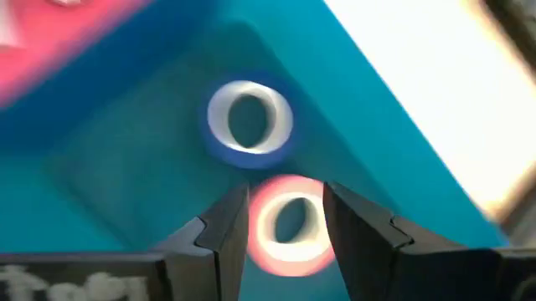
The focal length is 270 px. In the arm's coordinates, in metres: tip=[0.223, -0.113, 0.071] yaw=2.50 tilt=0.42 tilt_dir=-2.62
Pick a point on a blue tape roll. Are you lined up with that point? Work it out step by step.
Blue tape roll: at (249, 118)
Where the gripper would land: (268, 181)
Offset right in the picture ≈ -0.011 m
Offset up in the picture ≈ 0.041 m
Picture right, in the arm's axes = (cos(yaw), sin(yaw)) = (cos(2.50), sin(2.50)) = (-0.801, 0.598)
Picture up, in the arm's axes = (-sin(yaw), cos(yaw)) = (-0.598, -0.801)
Move = offset right · picture right + offset up · picture up = -0.011 · (-0.801, 0.598) + 0.041 · (-0.598, -0.801) = (-0.016, -0.039) m
New position = tip + move = (0.223, -0.113) + (-0.016, -0.039) = (0.207, -0.152) m
Length of the move = √((-0.016)² + (-0.039)²) = 0.042 m
Lined up (within 0.02 m)? 0.042 ≥ 0.02, so no
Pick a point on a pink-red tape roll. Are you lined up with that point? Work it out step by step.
Pink-red tape roll: at (292, 223)
Where the gripper would land: (268, 181)
Offset right in the picture ≈ 0.020 m
Offset up in the picture ≈ -0.032 m
Picture right, in the arm's axes = (cos(yaw), sin(yaw)) = (cos(2.50), sin(2.50)) = (-0.801, 0.598)
Picture up, in the arm's axes = (-sin(yaw), cos(yaw)) = (-0.598, -0.801)
Move = offset right · picture right + offset up · picture up = 0.020 · (-0.801, 0.598) + (-0.032) · (-0.598, -0.801) = (0.003, 0.038) m
New position = tip + move = (0.223, -0.113) + (0.003, 0.038) = (0.226, -0.075) m
Length of the move = √(0.003² + 0.038²) = 0.038 m
Lined up (within 0.02 m)? 0.038 ≥ 0.02, so no
